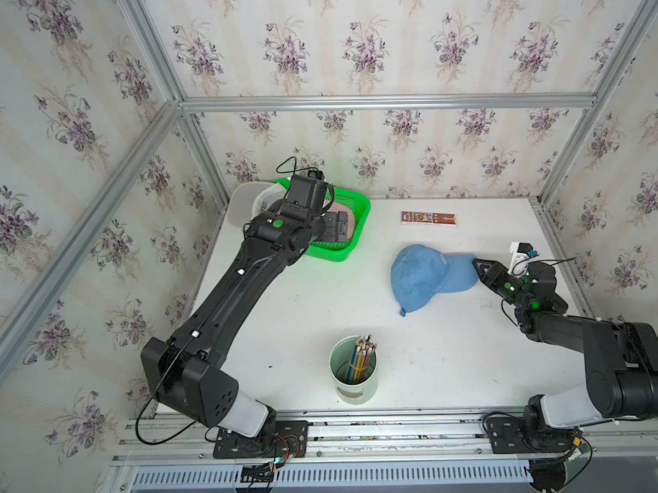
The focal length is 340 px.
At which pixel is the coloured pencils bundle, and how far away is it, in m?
(365, 346), 0.699 m
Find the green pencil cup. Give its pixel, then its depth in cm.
(357, 394), 72.6 cm
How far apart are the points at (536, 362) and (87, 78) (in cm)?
123.0
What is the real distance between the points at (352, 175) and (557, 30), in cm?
71.3
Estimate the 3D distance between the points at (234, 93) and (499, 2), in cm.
73.8
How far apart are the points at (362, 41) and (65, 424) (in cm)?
104.1
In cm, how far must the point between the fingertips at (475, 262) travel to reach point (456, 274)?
6.2
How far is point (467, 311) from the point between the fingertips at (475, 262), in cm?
13.8
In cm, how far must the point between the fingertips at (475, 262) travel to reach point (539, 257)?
16.2
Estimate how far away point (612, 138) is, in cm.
95.3
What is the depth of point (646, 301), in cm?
85.9
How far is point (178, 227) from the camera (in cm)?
99.1
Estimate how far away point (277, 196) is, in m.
1.130
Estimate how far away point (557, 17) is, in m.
0.835
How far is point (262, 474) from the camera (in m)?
0.724
